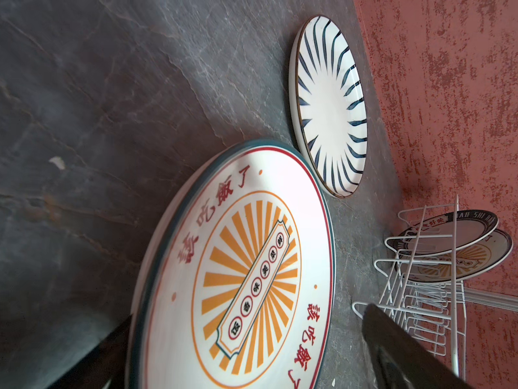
> Someone wants to drag the striped plate at (328, 104) to the sunburst plate at (244, 269). Do they drag it right or left in the picture?
left
> The direction from the striped plate at (328, 104) to the sunburst plate at (244, 269) in the image: down or up?
down
> Imagine the robot picked up the striped plate at (328, 104) and placed it at the sunburst plate at (244, 269). Would it have moved the object closer to the camera or farther from the camera?
closer
